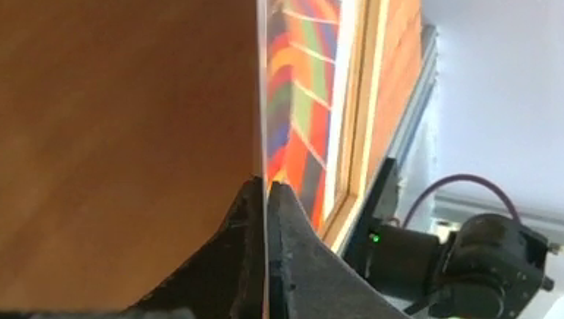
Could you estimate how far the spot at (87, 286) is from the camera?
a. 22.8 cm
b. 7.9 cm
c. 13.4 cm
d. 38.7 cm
a. 22.8 cm
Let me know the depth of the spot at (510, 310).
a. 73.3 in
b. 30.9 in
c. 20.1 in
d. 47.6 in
c. 20.1 in
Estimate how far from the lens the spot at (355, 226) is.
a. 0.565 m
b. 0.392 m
a. 0.565 m
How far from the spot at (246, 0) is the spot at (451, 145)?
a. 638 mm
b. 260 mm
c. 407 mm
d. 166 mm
a. 638 mm
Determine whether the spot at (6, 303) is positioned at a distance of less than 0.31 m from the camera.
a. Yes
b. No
a. Yes
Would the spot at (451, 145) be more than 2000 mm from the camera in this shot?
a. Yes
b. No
b. No
